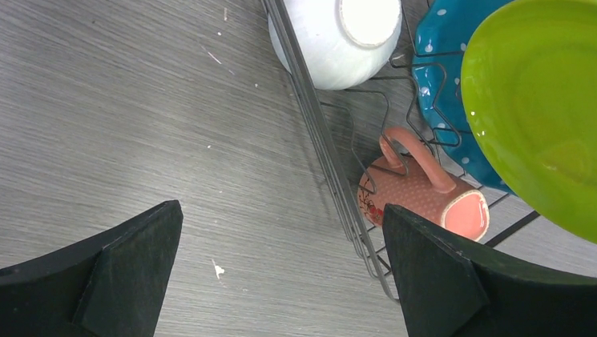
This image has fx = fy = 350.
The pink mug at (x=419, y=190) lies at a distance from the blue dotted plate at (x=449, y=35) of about 15.4 cm.
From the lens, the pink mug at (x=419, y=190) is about 29.8 cm away.
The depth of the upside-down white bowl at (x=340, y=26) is 25.6 cm.
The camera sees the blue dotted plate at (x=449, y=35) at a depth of 33.1 cm.
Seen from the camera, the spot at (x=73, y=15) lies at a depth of 26.1 cm.
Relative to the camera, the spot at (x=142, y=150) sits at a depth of 30.0 cm.
